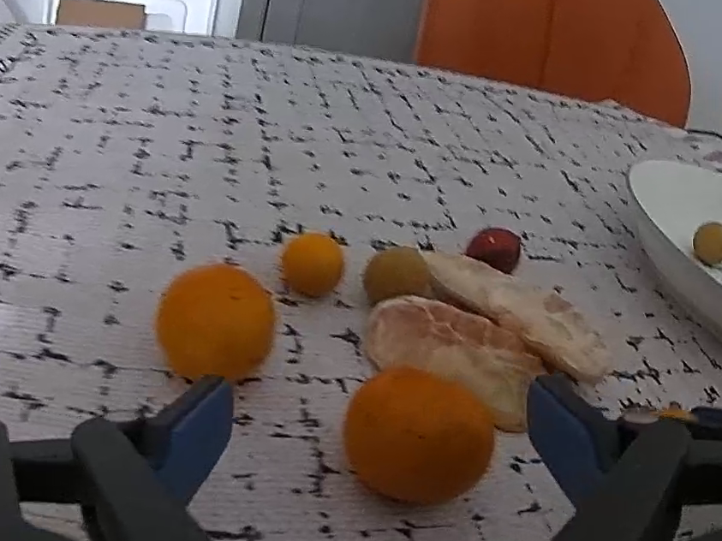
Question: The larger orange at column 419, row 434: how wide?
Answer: Roughly 4.3 centimetres.

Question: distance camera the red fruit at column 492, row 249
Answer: Roughly 27.9 centimetres.

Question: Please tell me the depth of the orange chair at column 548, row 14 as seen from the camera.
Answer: Roughly 86.0 centimetres.

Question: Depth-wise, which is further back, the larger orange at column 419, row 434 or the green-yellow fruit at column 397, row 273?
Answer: The green-yellow fruit.

